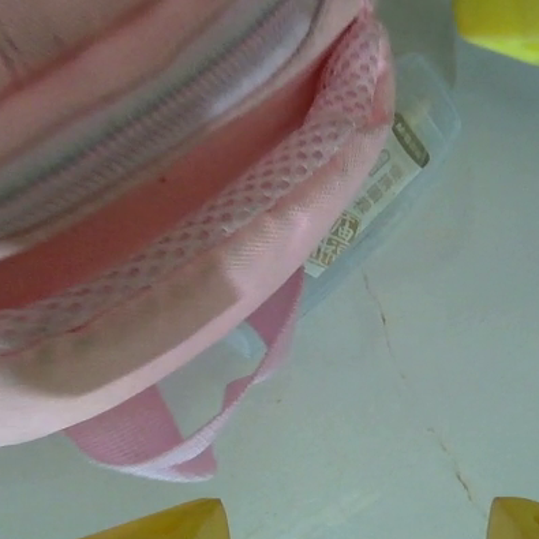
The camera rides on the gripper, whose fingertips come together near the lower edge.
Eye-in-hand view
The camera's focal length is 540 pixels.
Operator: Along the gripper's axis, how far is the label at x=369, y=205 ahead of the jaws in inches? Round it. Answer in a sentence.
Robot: Only counting the approach direction, the label at x=369, y=205 is forward of the fingertip plane by 5 inches.
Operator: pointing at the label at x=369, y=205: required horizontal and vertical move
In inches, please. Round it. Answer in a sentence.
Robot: The planar move that aligns the end effector with the label at x=369, y=205 is 0 inches to the right and 1 inch up.
